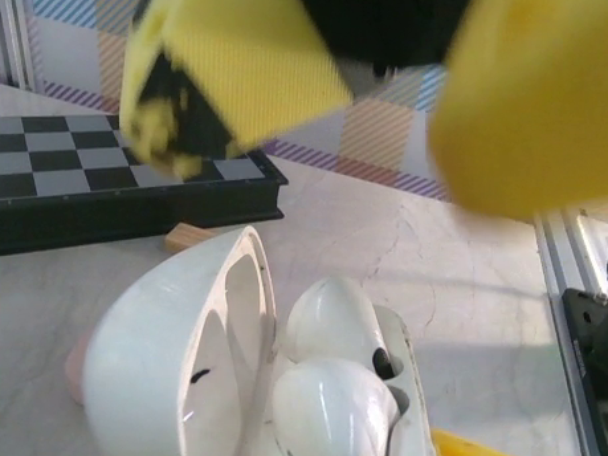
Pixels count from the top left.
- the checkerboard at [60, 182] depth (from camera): 46.0 cm
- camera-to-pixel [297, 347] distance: 7.0 cm
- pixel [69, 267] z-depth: 43.2 cm
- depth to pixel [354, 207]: 58.6 cm
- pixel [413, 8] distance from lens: 13.7 cm
